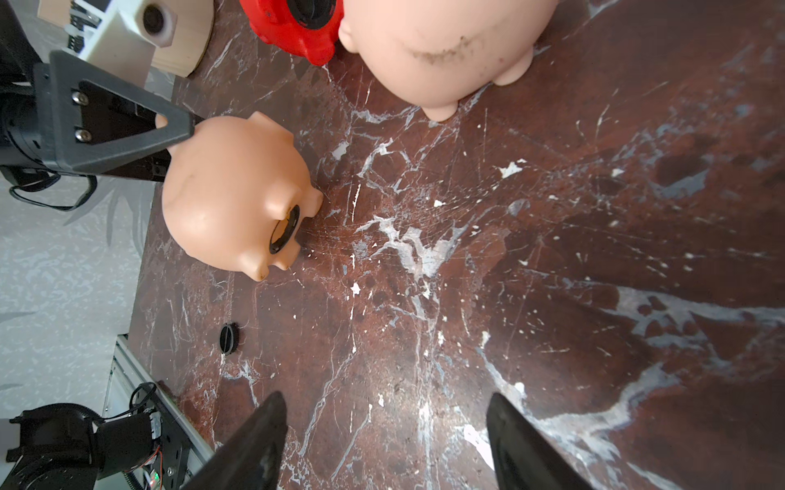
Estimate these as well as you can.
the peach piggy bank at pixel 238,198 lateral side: left
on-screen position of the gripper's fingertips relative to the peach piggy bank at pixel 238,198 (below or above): below
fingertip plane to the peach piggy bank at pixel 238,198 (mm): 117
